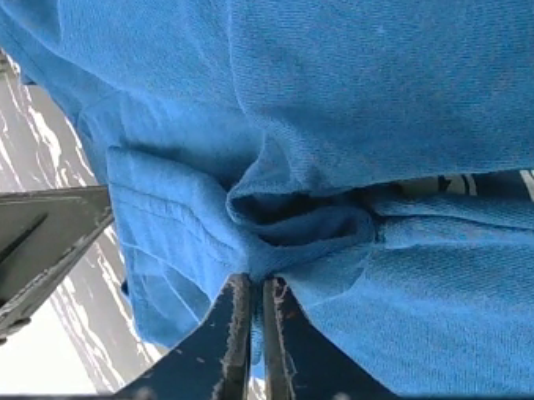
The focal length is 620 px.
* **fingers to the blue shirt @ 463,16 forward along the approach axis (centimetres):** 3.5
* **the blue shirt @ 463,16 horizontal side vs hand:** right
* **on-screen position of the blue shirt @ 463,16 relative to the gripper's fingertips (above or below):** above
